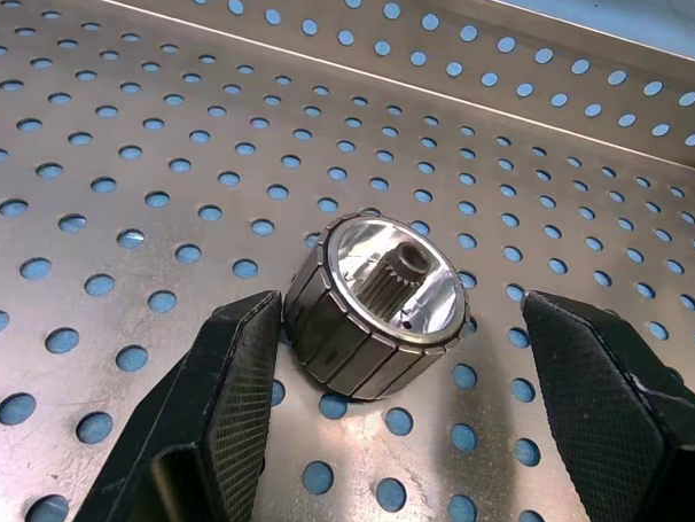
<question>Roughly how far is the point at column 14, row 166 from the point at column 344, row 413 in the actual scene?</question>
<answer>0.111 m</answer>
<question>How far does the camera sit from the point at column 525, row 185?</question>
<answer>0.168 m</answer>
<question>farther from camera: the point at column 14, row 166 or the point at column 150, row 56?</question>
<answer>the point at column 150, row 56</answer>
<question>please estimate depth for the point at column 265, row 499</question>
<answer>0.088 m</answer>
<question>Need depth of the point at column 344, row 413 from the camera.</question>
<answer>0.102 m</answer>
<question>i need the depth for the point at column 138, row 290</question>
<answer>0.109 m</answer>
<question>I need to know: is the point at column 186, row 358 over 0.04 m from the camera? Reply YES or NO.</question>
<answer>YES</answer>
